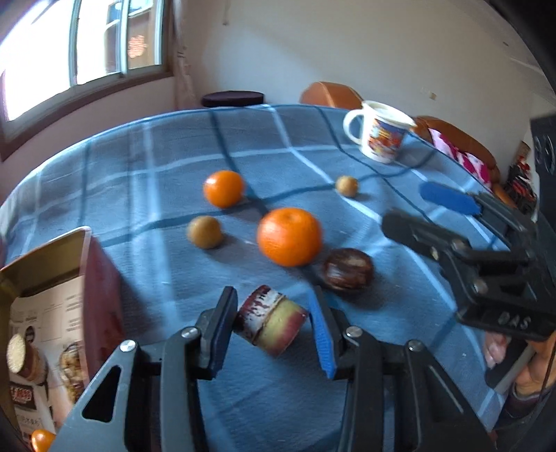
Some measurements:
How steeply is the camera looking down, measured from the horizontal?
Around 44°.
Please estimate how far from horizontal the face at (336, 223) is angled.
Around 0°.
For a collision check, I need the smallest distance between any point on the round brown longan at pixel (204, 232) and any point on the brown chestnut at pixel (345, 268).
Around 81 mm.
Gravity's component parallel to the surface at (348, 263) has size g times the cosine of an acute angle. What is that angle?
Around 77°.
